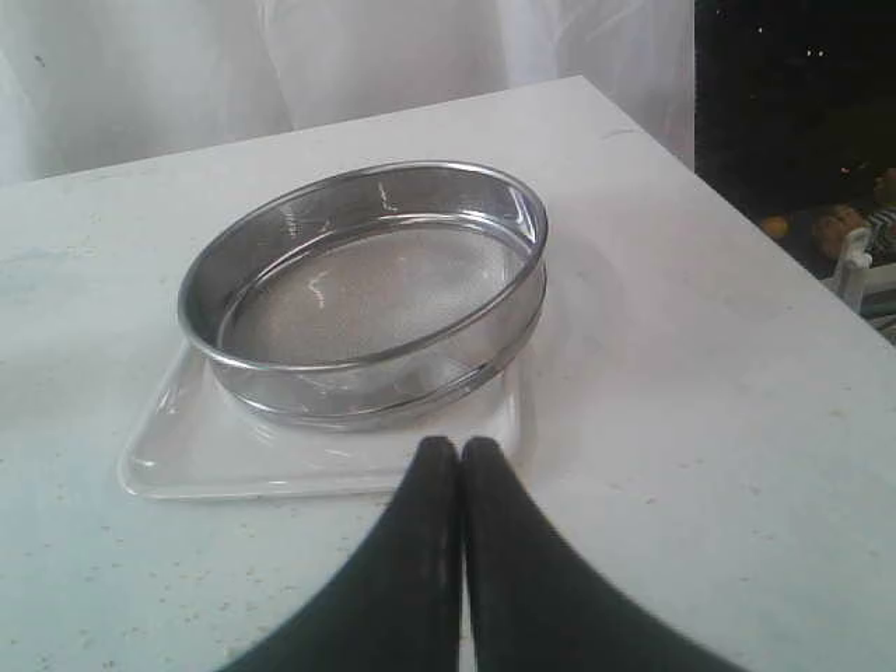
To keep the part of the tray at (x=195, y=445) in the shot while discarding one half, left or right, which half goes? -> Right.
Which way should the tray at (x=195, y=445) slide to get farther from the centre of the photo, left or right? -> Left.
